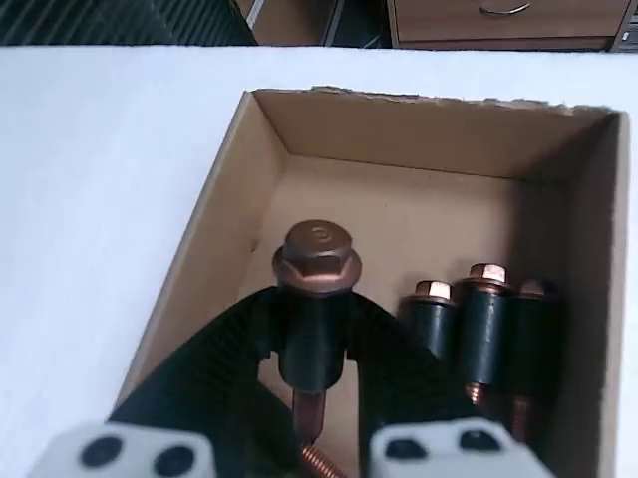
* **depth reading for the spot at x=47, y=121 (centimetres):** 31.8
* **depth reading for the spot at x=517, y=102 (centimetres):** 18.3
* **depth reading for the spot at x=419, y=28 (centimetres):** 110.5
* **depth reading for the spot at x=471, y=170 (centimetres):** 23.2
